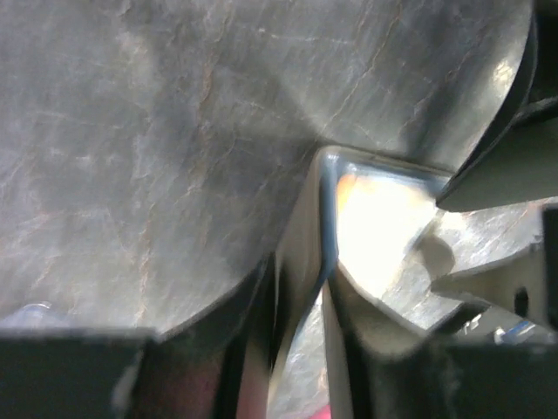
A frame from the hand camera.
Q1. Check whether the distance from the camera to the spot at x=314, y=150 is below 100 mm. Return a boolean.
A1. False

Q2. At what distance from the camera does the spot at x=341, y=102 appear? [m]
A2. ~0.150 m.

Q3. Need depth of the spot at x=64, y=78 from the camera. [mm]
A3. ~126 mm.

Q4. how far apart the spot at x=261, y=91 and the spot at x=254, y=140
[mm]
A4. ~21 mm.

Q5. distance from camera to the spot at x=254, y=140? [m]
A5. ~0.154 m.

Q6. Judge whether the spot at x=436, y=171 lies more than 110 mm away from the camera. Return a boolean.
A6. True

